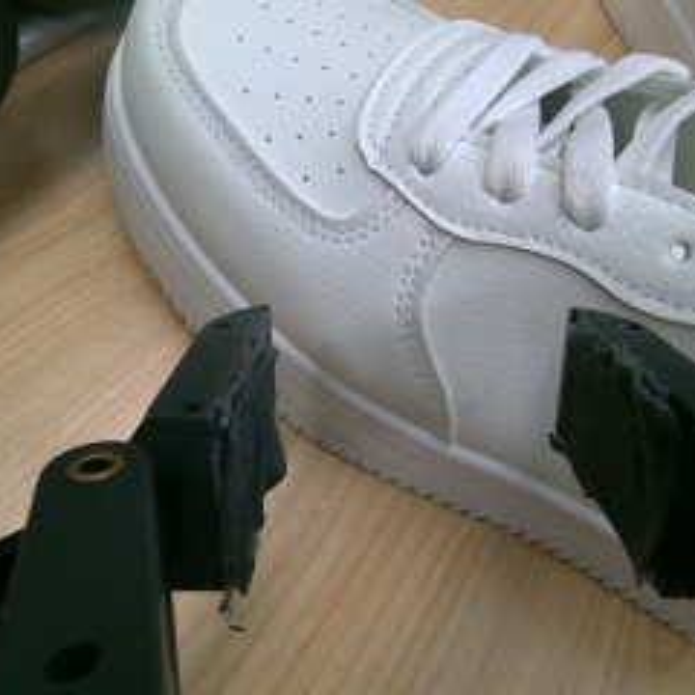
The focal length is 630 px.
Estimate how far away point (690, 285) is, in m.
0.108
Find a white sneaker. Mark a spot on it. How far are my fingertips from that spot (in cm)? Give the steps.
Where the fingertips would meet: at (412, 358), depth ≈ 11.2 cm
White sneaker: at (346, 180), depth ≈ 13.1 cm
Forward = object depth - fingertip depth = 13.1 - 11.2 = 1.9 cm
Right of the fingertips ≈ -1.2 cm
Down from the fingertips ≈ -3.7 cm
Straight-line distance = √(forward² + right² + down²) = √(1.9² + (-1.2)² + (-3.7)²) = 4.3 cm
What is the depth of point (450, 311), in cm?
12.7
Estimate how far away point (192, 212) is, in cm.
14.3
